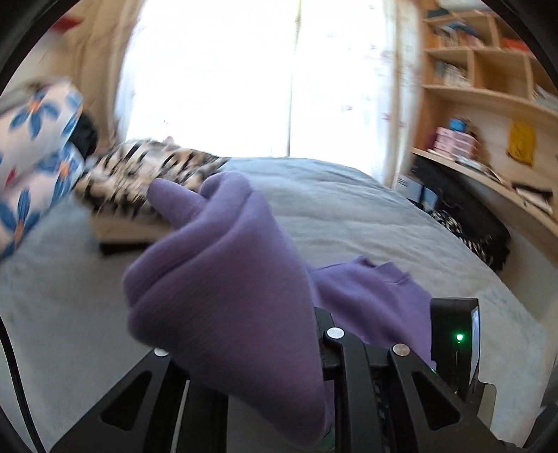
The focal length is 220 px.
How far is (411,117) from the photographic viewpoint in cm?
99.4

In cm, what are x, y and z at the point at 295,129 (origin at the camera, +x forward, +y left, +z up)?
(106.9, -8.6, 51.7)

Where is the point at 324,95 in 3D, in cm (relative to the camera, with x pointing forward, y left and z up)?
(98.7, -24.4, 70.5)

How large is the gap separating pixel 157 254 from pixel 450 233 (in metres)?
0.816

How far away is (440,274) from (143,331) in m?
0.518

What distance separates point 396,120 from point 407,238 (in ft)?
3.004

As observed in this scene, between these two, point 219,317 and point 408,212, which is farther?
point 408,212

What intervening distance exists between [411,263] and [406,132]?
41.57 inches

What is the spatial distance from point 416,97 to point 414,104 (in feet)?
0.182

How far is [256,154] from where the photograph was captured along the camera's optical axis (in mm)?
1117

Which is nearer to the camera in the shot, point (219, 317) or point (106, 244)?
point (219, 317)

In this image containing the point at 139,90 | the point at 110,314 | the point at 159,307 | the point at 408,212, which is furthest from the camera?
the point at 139,90

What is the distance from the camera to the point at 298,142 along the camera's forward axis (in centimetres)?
110.3

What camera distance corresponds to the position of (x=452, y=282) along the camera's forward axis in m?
0.344

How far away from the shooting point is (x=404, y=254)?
1.392 feet

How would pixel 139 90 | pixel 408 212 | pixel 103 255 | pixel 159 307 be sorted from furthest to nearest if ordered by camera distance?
pixel 139 90 → pixel 408 212 → pixel 103 255 → pixel 159 307

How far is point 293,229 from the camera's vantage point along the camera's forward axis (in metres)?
0.443

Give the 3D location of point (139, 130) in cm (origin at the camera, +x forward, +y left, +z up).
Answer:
(94.1, 77.9, 55.2)

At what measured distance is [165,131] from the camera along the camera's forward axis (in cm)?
99.2

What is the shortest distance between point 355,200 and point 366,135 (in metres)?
0.685

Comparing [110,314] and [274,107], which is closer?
[110,314]

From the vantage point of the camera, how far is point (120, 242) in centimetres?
28.8

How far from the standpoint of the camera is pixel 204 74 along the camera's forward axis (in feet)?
2.904
